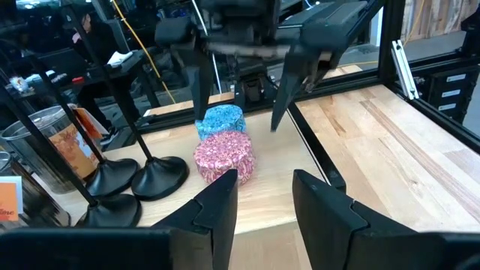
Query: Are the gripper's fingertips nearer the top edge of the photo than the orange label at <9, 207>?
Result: Yes.
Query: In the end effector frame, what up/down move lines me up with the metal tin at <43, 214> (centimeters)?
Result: Down 9.4 centimetres.
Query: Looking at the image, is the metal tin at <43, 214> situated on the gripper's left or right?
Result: Left.
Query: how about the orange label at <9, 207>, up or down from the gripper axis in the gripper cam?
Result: Down.
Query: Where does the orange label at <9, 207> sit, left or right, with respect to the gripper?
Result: Left.
